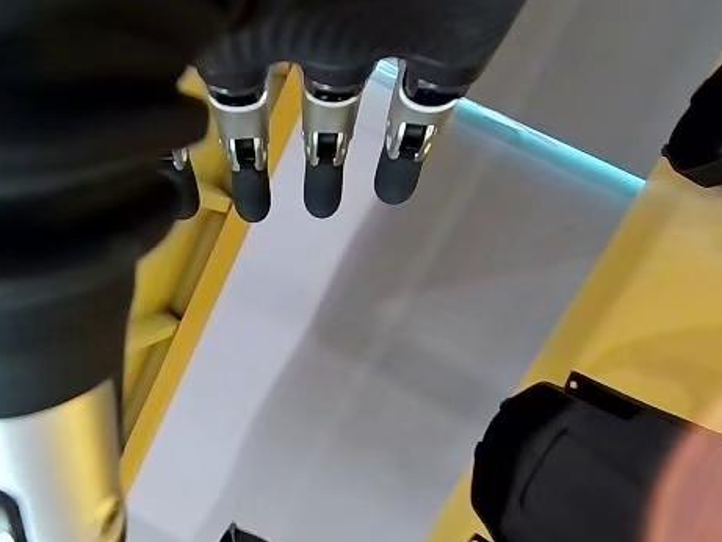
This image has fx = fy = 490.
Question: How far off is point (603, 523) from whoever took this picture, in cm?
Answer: 28.0

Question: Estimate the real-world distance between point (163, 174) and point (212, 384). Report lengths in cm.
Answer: 74.7

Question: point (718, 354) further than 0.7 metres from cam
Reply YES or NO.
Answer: NO

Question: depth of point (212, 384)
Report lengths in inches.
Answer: 29.6

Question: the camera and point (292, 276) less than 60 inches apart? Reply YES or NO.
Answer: YES

